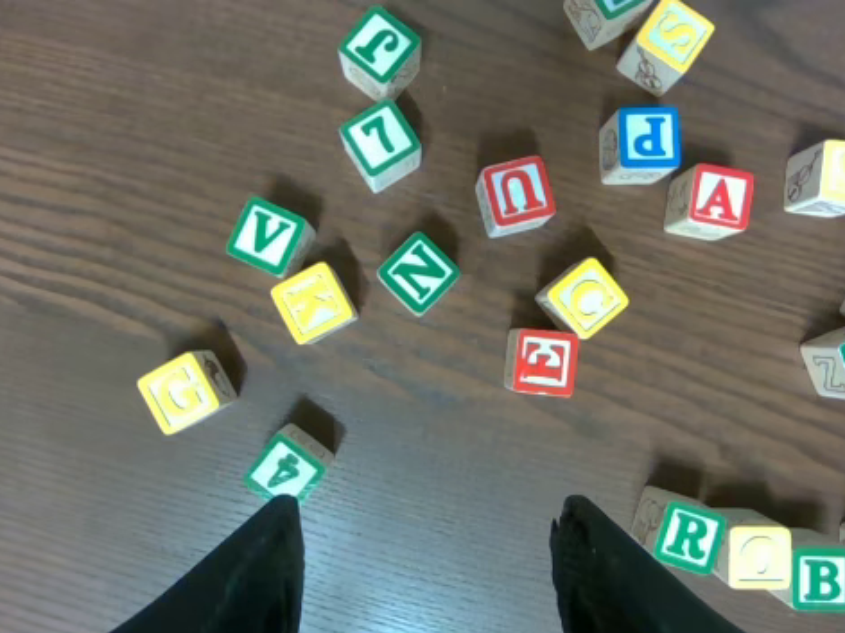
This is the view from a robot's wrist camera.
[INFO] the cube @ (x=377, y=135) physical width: 3 cm
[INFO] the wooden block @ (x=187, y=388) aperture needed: 4 cm
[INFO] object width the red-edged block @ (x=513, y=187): 3 cm
